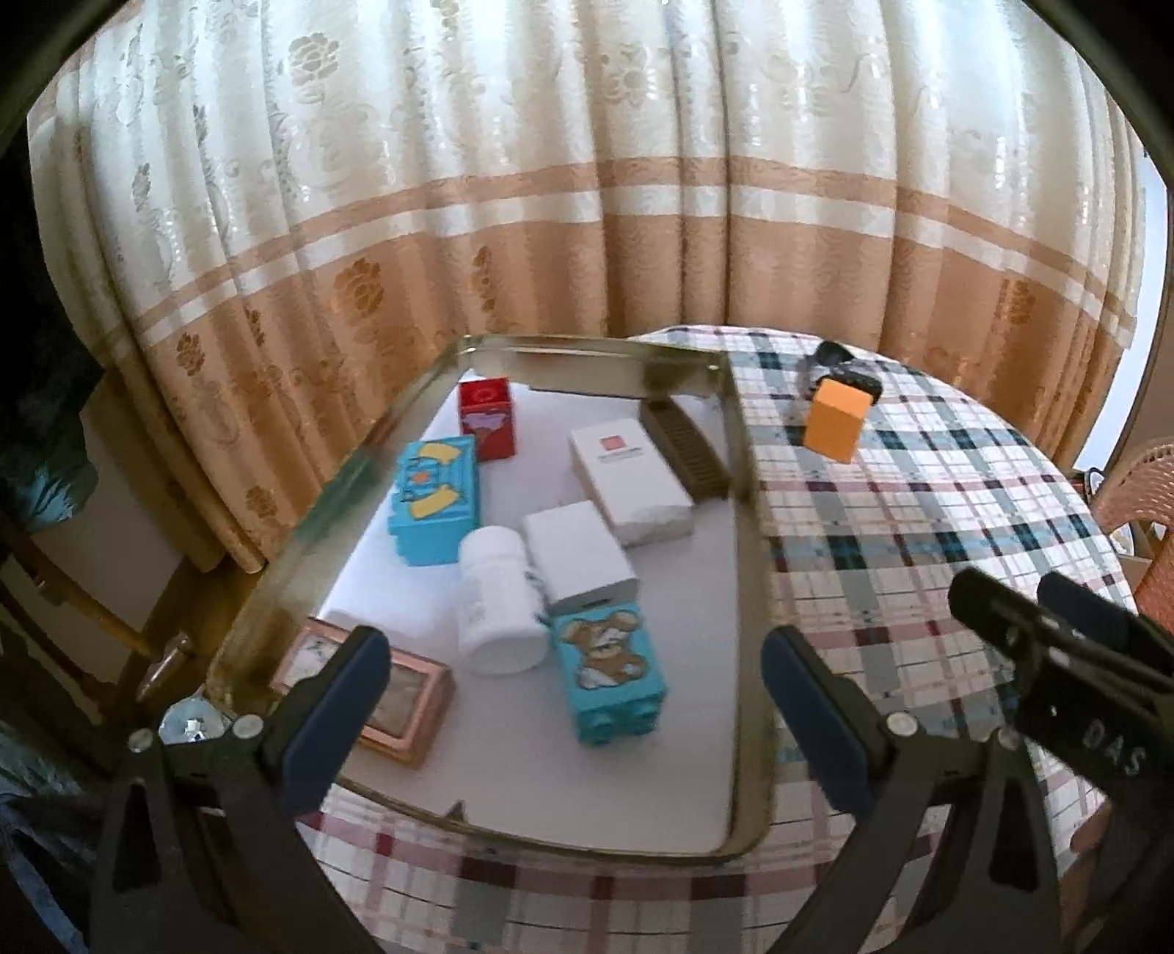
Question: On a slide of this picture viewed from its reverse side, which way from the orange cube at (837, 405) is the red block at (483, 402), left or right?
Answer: Right

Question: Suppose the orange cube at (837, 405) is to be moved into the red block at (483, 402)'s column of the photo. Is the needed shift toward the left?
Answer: Yes

